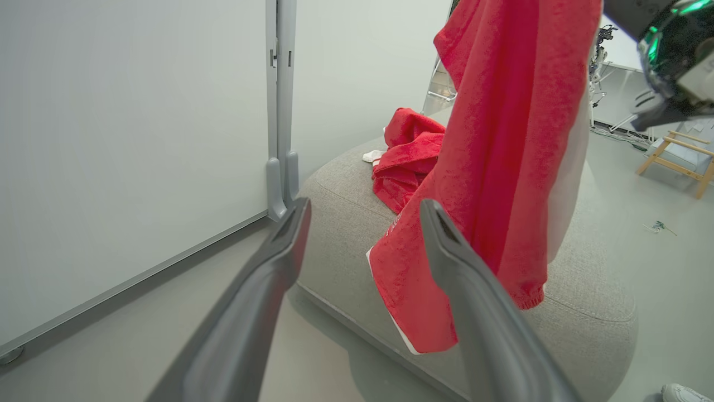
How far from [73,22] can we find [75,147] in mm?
171

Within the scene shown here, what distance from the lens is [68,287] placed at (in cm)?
43.7

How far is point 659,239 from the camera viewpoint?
121.8 cm

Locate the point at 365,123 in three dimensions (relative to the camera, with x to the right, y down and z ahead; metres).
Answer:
(0.029, -0.271, 1.065)

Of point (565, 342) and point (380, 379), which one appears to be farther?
point (380, 379)

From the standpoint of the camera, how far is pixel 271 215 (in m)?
0.780

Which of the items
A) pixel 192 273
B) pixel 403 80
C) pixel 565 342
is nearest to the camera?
pixel 565 342

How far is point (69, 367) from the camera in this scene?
0.435 m

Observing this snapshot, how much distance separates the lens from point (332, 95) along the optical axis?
2.716ft

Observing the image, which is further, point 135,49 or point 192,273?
point 192,273

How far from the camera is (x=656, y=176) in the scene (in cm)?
203.8

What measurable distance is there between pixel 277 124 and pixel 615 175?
2.388m

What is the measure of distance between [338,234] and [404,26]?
3.038 ft

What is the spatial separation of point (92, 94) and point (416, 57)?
3.768ft

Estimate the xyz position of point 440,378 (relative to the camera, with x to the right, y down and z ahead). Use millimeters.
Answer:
(131, 297, 423)

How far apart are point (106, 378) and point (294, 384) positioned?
32.5cm

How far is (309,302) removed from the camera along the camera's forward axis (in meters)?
0.632

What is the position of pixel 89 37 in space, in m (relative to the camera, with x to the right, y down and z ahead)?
(-0.367, -0.211, 0.344)

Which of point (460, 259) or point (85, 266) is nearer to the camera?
point (460, 259)

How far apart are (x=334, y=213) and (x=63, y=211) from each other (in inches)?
16.66

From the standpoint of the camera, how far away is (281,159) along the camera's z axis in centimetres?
75.9

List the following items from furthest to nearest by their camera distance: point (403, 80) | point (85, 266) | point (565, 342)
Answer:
point (403, 80) → point (85, 266) → point (565, 342)

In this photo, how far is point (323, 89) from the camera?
2.585 feet
